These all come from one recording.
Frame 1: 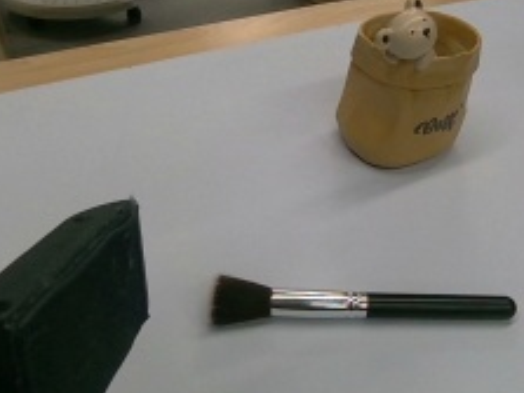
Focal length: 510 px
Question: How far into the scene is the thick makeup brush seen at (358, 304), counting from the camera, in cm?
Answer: About 24.0 centimeters.

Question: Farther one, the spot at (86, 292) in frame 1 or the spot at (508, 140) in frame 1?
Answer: The spot at (508, 140) in frame 1.

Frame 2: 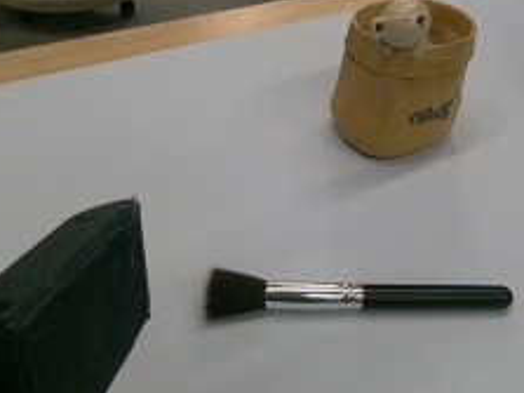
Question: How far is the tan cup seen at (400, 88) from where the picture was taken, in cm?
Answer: About 28.8 centimeters.

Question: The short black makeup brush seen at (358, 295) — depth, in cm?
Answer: About 23.8 centimeters.

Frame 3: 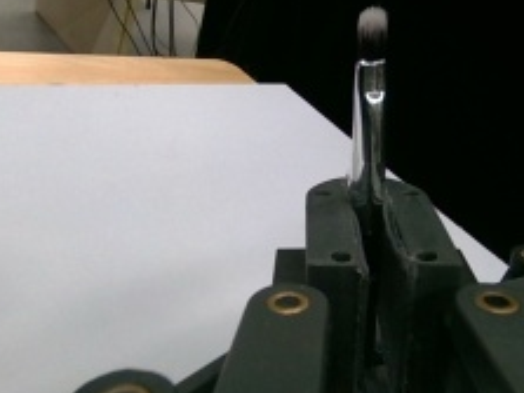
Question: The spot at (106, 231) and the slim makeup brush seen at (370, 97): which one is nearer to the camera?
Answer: The slim makeup brush seen at (370, 97).

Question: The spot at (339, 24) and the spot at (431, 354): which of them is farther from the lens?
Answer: The spot at (339, 24).

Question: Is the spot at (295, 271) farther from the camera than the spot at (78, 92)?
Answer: No.

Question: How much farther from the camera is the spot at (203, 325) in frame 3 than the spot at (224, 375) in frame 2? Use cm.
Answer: 6.4 centimeters.

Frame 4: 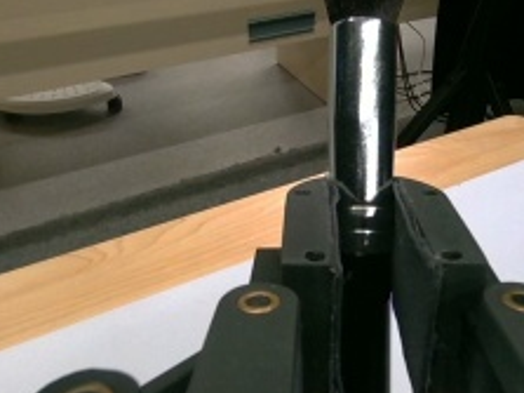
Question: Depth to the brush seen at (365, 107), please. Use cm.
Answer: About 8.4 centimeters.

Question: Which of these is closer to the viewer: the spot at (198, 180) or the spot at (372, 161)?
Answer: The spot at (372, 161).

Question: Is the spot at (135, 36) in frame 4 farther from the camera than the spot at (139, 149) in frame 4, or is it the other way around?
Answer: The spot at (139, 149) in frame 4.

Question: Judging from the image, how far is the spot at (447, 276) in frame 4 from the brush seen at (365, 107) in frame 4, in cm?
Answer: About 3.2 centimeters.

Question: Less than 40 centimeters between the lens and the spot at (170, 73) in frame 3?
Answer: No.

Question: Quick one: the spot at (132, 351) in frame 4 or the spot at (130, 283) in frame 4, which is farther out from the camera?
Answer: The spot at (130, 283) in frame 4.

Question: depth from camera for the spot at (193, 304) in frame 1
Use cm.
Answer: About 25.4 centimeters.

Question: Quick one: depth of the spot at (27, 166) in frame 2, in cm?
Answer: About 33.0 centimeters.

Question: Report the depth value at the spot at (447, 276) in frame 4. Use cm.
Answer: About 6.7 centimeters.

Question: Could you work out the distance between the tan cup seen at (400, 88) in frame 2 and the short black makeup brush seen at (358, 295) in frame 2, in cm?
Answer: About 12.5 centimeters.

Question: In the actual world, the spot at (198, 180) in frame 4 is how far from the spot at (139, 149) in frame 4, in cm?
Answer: About 26.8 centimeters.

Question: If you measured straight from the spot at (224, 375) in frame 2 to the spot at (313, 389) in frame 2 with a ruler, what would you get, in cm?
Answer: About 3.9 centimeters.

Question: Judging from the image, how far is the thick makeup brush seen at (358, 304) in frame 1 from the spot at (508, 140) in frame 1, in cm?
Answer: About 19.3 centimeters.

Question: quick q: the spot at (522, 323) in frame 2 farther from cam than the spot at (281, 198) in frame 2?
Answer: No.

